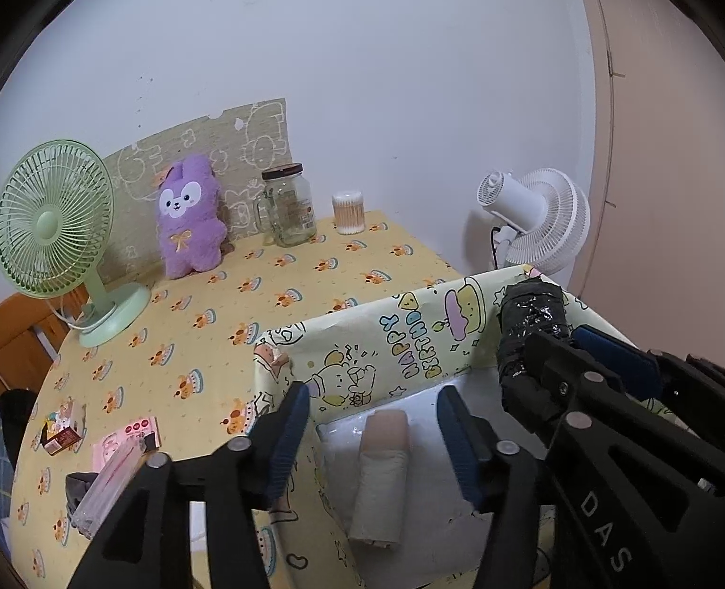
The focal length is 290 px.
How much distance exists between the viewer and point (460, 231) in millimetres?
786

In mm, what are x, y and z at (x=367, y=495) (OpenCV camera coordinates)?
(2, 116, 140)

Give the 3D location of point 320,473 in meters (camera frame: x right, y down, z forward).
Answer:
(-0.026, 0.106, 0.149)

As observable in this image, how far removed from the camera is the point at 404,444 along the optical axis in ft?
0.551

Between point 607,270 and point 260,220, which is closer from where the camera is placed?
point 260,220

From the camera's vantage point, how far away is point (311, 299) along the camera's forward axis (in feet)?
1.186

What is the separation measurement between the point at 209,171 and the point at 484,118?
2.202 ft

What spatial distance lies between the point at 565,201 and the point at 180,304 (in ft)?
2.588

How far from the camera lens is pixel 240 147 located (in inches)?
19.62

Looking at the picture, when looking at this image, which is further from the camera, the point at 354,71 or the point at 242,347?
the point at 354,71

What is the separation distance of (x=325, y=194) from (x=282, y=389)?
54.5 cm

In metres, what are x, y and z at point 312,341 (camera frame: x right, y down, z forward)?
(-0.027, 0.026, 0.158)

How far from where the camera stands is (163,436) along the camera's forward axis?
199 mm

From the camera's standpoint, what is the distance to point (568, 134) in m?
0.711

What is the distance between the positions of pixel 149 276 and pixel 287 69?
50.5 cm

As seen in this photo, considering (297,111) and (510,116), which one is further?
(510,116)

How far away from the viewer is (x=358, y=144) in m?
0.578

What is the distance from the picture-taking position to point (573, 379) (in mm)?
81

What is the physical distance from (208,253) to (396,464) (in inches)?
18.33

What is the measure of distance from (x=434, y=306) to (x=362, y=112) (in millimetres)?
545

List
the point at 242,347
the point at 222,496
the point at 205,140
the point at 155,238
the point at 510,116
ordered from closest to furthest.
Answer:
the point at 222,496 < the point at 242,347 < the point at 205,140 < the point at 155,238 < the point at 510,116

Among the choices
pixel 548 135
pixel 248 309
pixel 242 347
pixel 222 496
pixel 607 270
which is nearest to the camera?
pixel 222 496

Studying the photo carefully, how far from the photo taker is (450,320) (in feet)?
0.602
